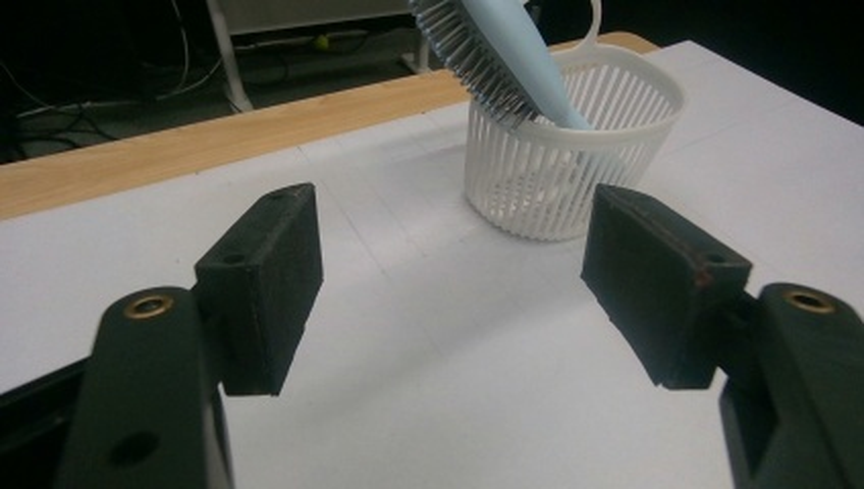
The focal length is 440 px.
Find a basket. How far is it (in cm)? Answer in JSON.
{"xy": [538, 166], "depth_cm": 25.9}
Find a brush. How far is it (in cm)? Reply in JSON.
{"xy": [488, 45], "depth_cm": 20.1}
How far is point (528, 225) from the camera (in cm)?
29.6
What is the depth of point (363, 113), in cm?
43.8
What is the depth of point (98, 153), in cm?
36.7
